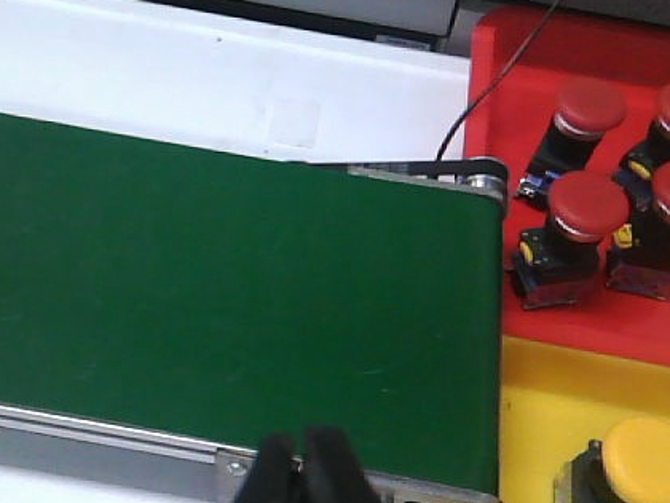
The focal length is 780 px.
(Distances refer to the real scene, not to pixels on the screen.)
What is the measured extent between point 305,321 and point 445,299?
64 millimetres

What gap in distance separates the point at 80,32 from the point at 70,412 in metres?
0.314

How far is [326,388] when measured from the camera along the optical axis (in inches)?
12.51

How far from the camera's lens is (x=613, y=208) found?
1.240 ft

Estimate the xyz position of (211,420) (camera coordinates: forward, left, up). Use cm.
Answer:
(30.4, 4.9, -6.6)

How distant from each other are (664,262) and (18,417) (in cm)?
32.3

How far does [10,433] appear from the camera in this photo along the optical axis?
0.340 metres

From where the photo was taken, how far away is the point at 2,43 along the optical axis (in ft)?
1.673

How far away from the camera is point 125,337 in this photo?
321mm

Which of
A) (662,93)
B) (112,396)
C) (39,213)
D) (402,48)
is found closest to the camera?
(112,396)

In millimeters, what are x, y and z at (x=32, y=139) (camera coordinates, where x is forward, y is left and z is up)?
(375, 145, 54)

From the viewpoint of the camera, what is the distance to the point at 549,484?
1.230ft

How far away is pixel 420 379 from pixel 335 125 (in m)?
0.224

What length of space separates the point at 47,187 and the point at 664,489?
0.289 metres

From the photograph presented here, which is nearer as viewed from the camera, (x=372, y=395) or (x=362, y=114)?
(x=372, y=395)

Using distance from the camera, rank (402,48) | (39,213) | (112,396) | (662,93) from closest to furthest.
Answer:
1. (112,396)
2. (39,213)
3. (662,93)
4. (402,48)

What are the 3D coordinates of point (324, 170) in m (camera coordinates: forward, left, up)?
(0.385, 0.005, 0.040)

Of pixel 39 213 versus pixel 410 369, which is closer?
pixel 410 369

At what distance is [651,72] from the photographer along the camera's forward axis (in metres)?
0.536

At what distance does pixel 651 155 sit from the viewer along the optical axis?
447 mm

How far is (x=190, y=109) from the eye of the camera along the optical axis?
495 millimetres

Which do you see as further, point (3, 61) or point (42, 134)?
point (3, 61)

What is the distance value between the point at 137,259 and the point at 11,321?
0.058 m
